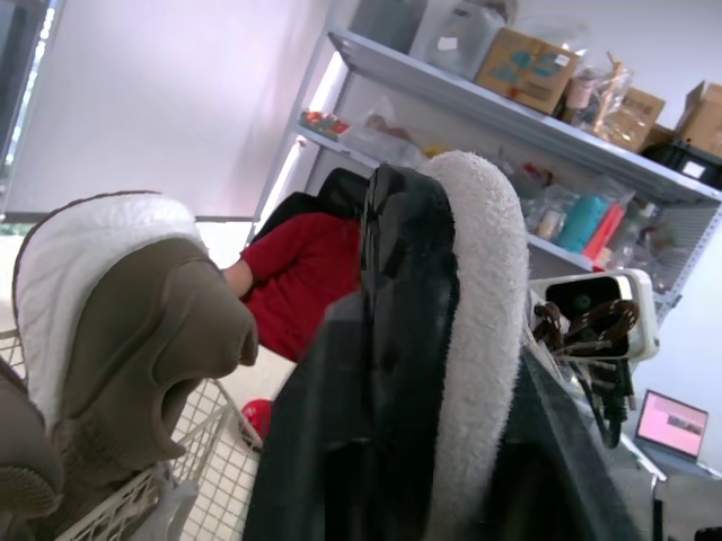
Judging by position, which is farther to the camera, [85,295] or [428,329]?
[85,295]

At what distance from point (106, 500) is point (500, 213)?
0.229m

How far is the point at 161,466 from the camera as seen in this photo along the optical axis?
224 millimetres

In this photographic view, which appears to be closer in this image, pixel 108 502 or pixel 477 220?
pixel 477 220

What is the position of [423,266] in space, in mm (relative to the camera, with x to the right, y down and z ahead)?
(8, -1, 64)

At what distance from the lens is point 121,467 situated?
206mm

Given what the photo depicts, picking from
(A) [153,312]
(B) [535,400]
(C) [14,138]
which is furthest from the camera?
(C) [14,138]

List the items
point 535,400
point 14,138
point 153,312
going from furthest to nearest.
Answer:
point 14,138
point 153,312
point 535,400

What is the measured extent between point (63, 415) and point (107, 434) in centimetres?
2.3

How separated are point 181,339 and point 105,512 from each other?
0.093 m

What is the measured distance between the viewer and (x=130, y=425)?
0.649 feet

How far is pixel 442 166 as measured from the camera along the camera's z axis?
74mm

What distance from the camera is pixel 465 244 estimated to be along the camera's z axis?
62 millimetres

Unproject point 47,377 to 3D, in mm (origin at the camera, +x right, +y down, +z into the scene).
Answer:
(-142, 47, 195)

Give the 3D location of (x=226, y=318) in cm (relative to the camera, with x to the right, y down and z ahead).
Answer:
(-6.4, 2.2, 20.4)

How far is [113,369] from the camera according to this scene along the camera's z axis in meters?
0.192

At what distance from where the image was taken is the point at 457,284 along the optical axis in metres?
0.061

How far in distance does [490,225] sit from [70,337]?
7.88 inches

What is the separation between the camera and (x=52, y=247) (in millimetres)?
187

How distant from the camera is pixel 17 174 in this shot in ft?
2.752

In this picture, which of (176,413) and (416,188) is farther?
(176,413)

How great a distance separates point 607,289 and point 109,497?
0.959 feet

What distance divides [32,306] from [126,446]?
2.95 inches
